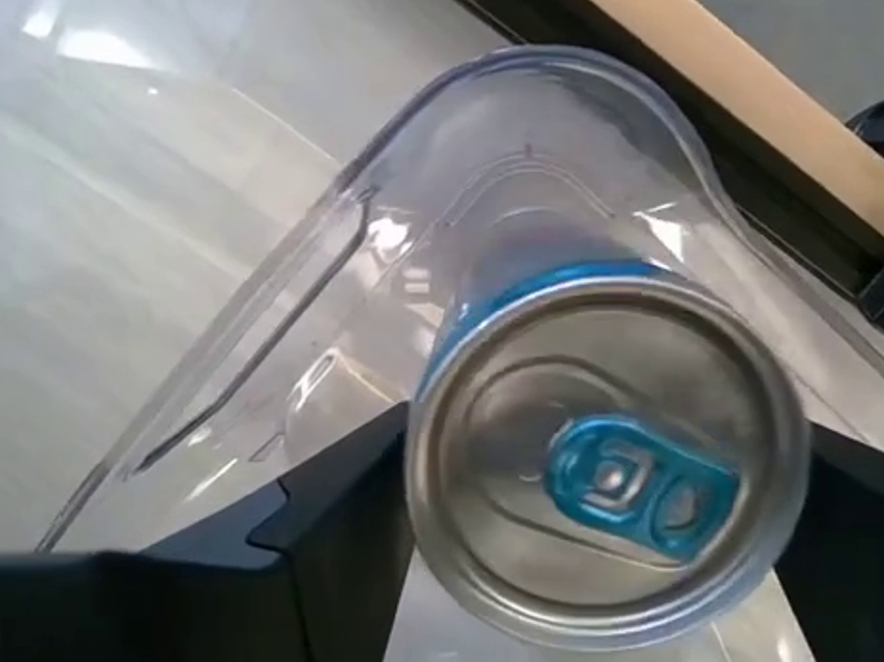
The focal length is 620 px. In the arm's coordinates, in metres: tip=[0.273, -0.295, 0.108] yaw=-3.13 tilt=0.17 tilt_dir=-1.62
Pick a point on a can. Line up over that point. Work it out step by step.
Can: at (606, 445)
Where the gripper would land: (589, 425)
Offset right in the picture: about -0.002 m
Offset up in the picture: about 0.009 m (measured parallel to the ground, though from here the point appears below the landing spot)
Picture right, in the arm's axes = (cos(yaw), sin(yaw)) = (cos(-3.13), sin(-3.13)) = (-1.000, -0.012)
Picture up, in the arm's axes = (-sin(yaw), cos(yaw)) = (0.012, -1.000)
Move = offset right * picture right + offset up * picture up = -0.002 * (-1.000, -0.012) + 0.009 * (0.012, -1.000) = (0.002, -0.009) m
Goal = tip + move = (0.273, -0.295) + (0.002, -0.009) = (0.275, -0.304) m
Length of the move = sqrt(0.002^2 + (-0.009)^2) = 0.009 m
Lined up already (within 0.02 m)? 0.009 < 0.02, so yes
